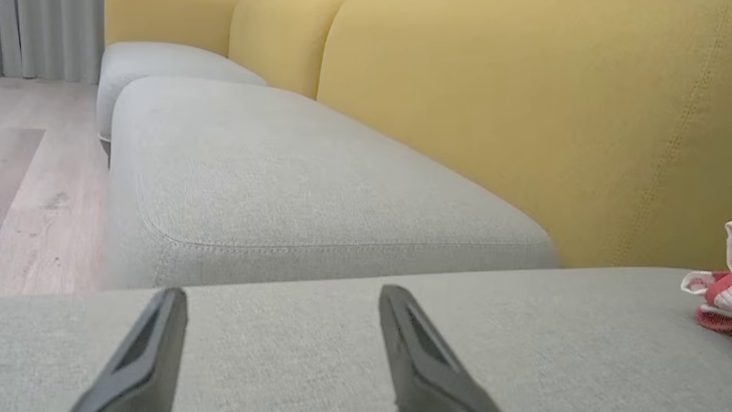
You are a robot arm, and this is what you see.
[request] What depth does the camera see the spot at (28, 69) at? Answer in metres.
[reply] Close to 2.876 metres.
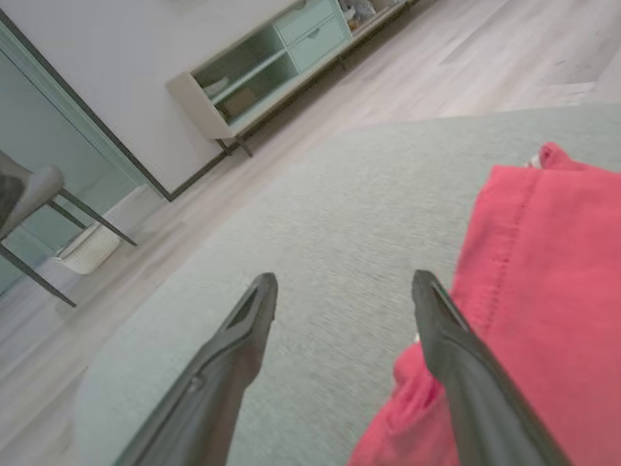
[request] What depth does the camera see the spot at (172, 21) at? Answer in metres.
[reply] Close to 1.882 metres.
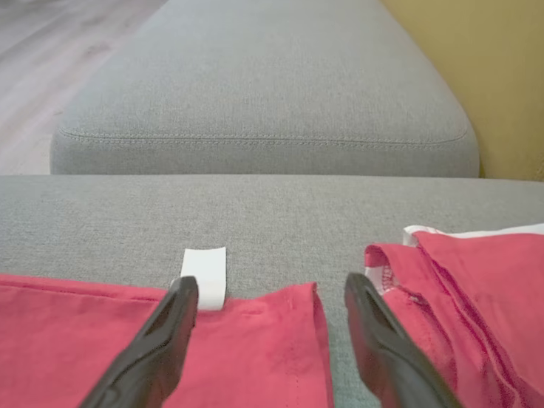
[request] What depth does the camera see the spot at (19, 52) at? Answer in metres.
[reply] Close to 1.742 metres.
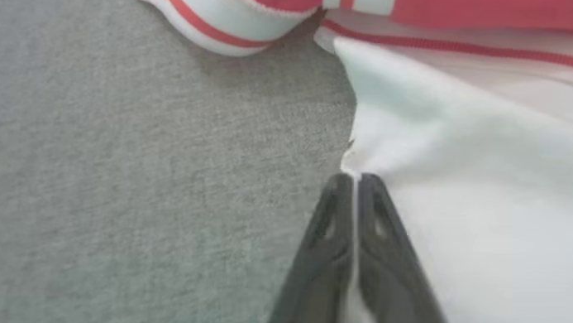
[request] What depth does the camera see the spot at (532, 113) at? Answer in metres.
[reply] Close to 0.090 metres.
